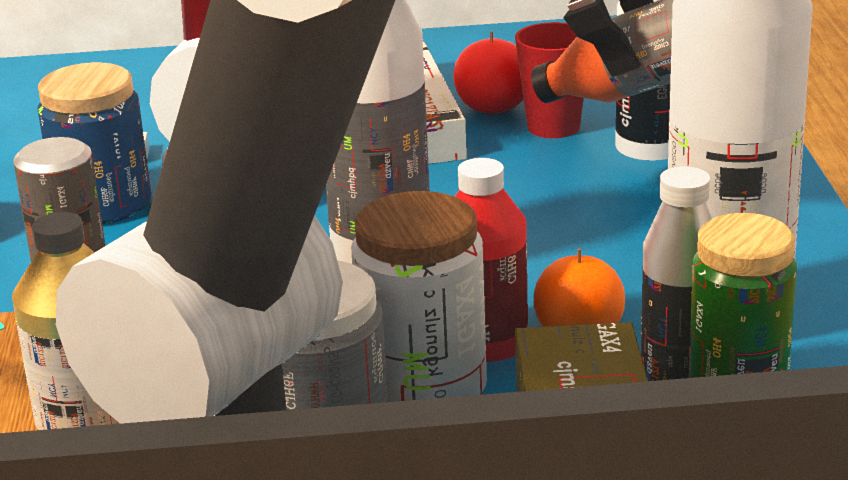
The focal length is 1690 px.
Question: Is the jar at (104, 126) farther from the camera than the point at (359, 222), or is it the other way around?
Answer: jar at (104, 126)

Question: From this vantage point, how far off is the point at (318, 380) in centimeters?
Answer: 99.3

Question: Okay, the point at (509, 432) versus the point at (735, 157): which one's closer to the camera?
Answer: point at (509, 432)

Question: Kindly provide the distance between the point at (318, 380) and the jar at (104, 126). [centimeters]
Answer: 40.8

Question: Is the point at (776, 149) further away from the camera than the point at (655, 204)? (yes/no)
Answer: No.

